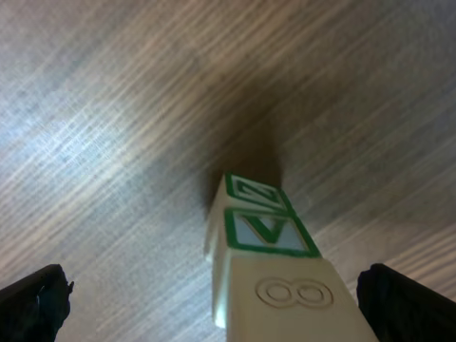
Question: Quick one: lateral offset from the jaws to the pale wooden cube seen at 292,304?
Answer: 0.7 in right, roughly.

